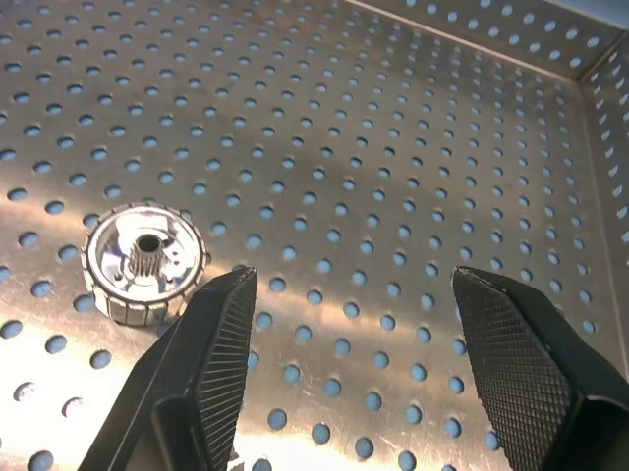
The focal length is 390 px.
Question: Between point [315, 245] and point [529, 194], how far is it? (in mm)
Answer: 138 mm

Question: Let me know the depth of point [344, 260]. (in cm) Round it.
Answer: 18 cm

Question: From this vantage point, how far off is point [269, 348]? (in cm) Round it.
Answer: 15 cm

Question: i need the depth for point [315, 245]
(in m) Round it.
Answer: 0.18 m

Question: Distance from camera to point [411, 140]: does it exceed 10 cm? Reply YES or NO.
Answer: YES

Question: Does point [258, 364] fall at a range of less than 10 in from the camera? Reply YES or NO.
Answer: YES

